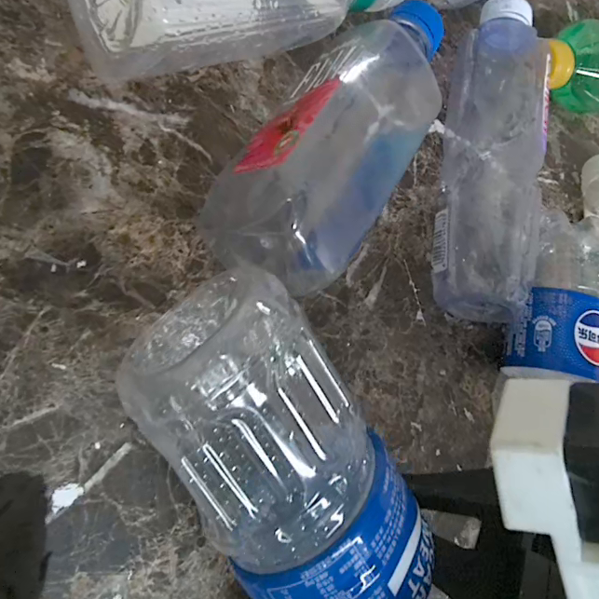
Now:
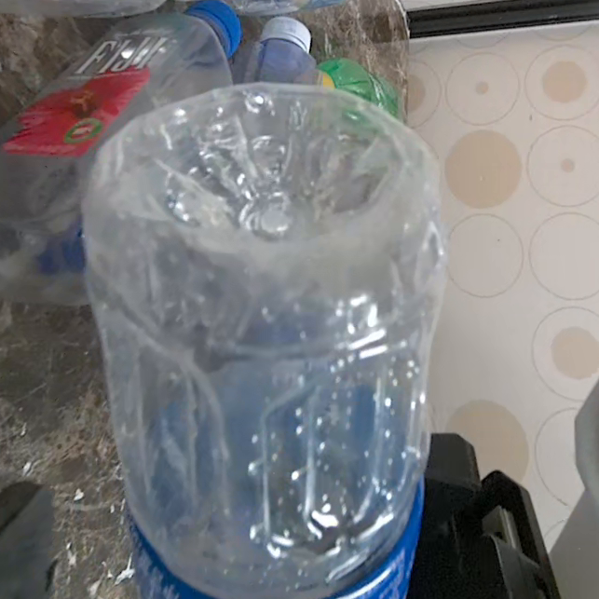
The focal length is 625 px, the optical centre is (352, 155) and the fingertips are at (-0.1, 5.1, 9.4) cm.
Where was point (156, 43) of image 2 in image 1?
[347, 53]
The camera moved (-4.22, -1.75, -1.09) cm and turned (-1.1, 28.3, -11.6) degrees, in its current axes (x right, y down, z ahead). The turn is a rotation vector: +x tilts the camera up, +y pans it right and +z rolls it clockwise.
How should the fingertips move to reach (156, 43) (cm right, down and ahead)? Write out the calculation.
In image 1: (347, 53)
Lens distortion: small
Without the rotation = (347, 53) rotated by (1.1, -28.3, 11.6) degrees = (38, -7)
Disparity in x = 38 - 156 = -118 px
Pixels from centre = 38 - 352 = -314 px
Depth = (focal length × move right - pixels from centre × move ahead) / disparity = (625 × (-4.22) - (-314) × (-1.09)) / (-118) = (-2637.5 - 342.26) / (-118) = -2979.76 / (-118) = 25.3 cm
Right of the camera ≈ -7.9 cm
Down from the camera ≈ -4.3 cm
From the fingertips = (right, down, depth) - fingertips = (-7.9, -4.3, 25.3) - (-0.1, 5.1, 9.4) = (-7.8, -9.4, 15.9) cm
Between the fingers? no
